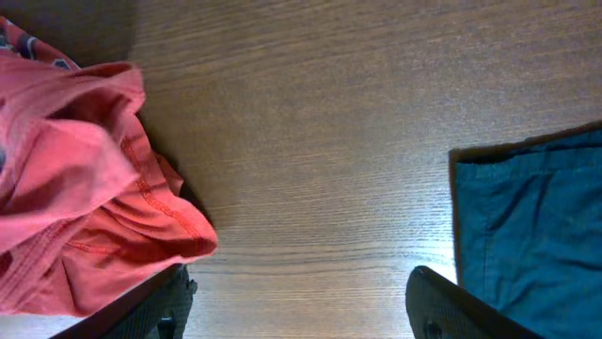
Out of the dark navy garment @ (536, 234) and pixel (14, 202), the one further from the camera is the dark navy garment @ (536, 234).
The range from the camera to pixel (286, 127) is twenty-three centimetres.
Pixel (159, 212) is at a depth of twenty-two centimetres.
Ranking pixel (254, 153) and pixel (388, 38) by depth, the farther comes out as pixel (254, 153).
